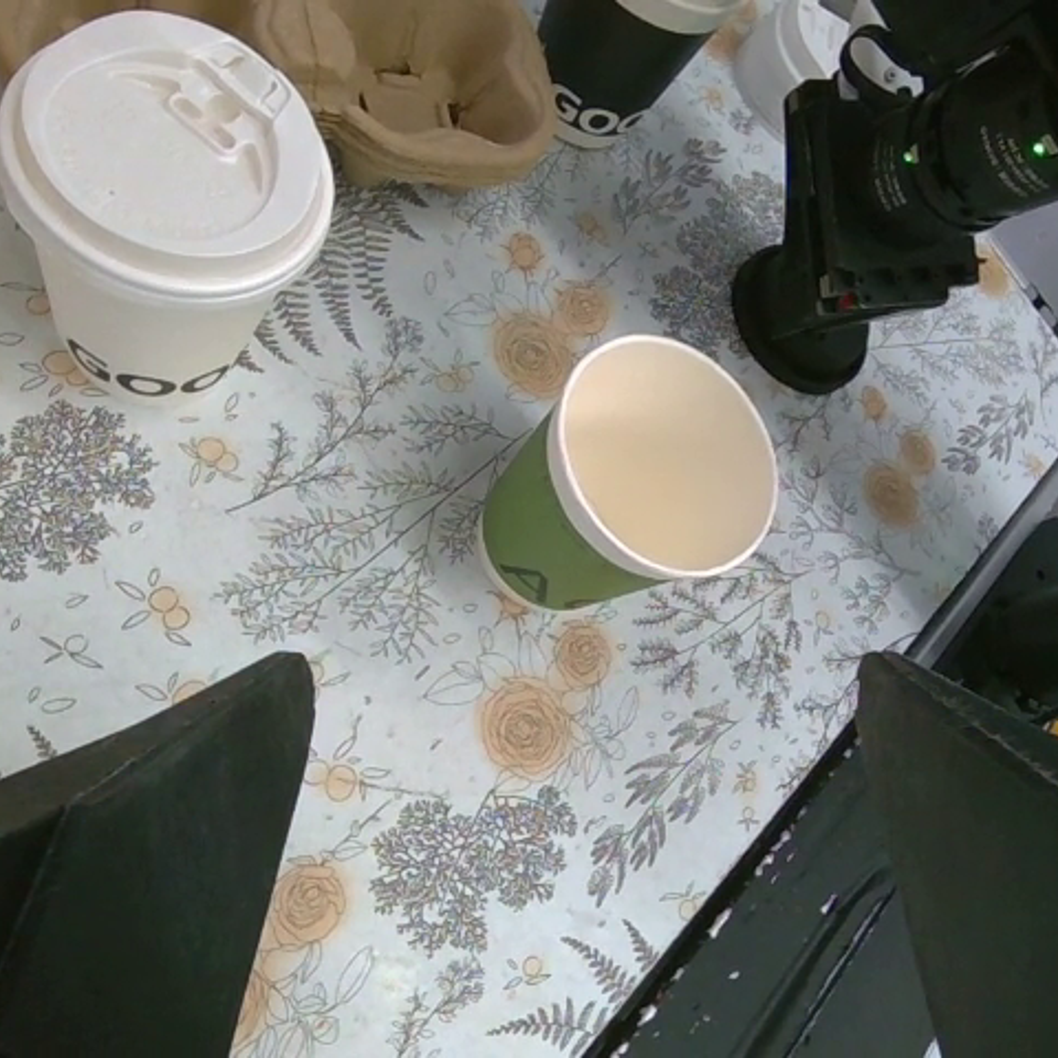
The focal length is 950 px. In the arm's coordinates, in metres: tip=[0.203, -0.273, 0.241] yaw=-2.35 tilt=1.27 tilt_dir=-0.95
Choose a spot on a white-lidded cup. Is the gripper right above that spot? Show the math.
White-lidded cup: at (159, 148)
Going straight down, the gripper lands at: (292, 790)
Gap right in the image ≈ -0.078 m
Gap up in the image ≈ 0.160 m
Image right, in the arm's axes = (cos(yaw), sin(yaw)) = (cos(-2.35), sin(-2.35)) = (-0.703, -0.711)
Image up, in the arm's axes = (-sin(yaw), cos(yaw)) = (0.711, -0.703)
Move = gap right × image right + gap up × image up = -0.078 × (-0.703, -0.711) + 0.160 × (0.711, -0.703) = (0.169, -0.057) m
Target = tip + move = (0.203, -0.273) + (0.169, -0.057) = (0.372, -0.330) m
Length of the move = √(0.169² + (-0.057)²) = 0.178 m
Lined up (within 0.02 m)? 0.178 ≥ 0.02, so no
